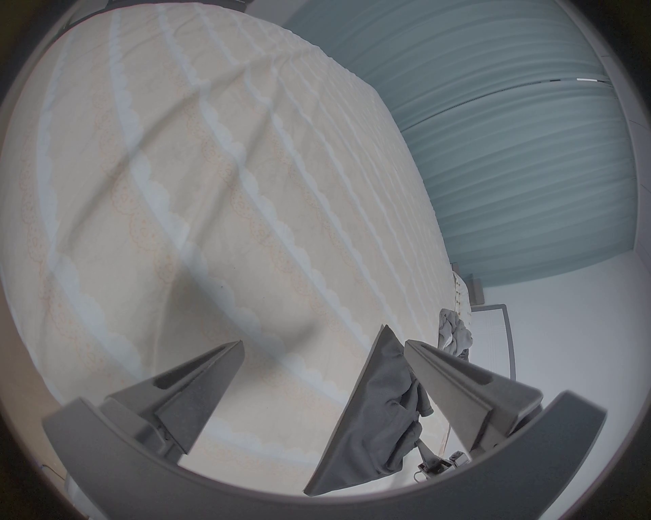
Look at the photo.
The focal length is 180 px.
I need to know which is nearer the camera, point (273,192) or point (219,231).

point (219,231)

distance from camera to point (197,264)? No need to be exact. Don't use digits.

four inches

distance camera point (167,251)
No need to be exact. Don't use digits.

three inches

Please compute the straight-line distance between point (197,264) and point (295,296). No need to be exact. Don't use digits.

three inches

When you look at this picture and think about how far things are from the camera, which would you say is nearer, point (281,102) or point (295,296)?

point (295,296)

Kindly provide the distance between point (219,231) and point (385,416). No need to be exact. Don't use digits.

twelve inches

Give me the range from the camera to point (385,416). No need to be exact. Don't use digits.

eight inches

